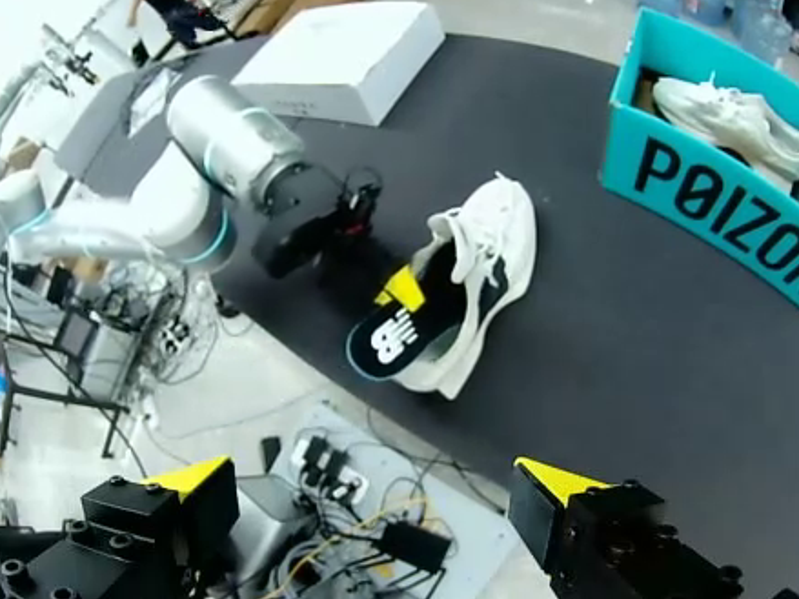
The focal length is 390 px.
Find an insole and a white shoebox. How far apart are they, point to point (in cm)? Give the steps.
Insole: at (395, 335), depth ~ 35.0 cm
White shoebox: at (343, 62), depth ~ 55.6 cm
Offset across the image ~ 47.7 cm
Depth offset = 55.6 - 35.0 = 20.6 cm
Distance = sqrt(offset across the image**2 + depth offset**2) = sqrt(47.7**2 + 20.6**2) = 52.0 cm
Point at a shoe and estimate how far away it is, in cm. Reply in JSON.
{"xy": [472, 272], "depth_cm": 37.4}
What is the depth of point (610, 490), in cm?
8.0
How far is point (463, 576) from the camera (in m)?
0.942
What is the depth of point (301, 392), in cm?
140.9
